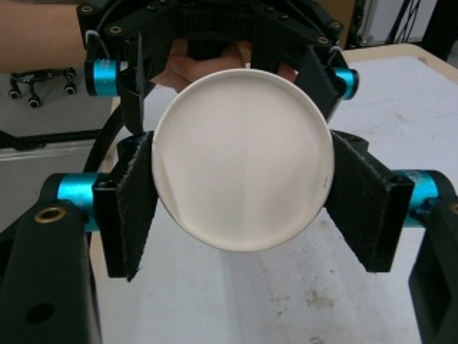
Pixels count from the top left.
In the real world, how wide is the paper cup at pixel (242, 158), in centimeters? I'd say 5.5 cm.
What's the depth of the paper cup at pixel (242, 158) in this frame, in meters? About 0.099 m from the camera.
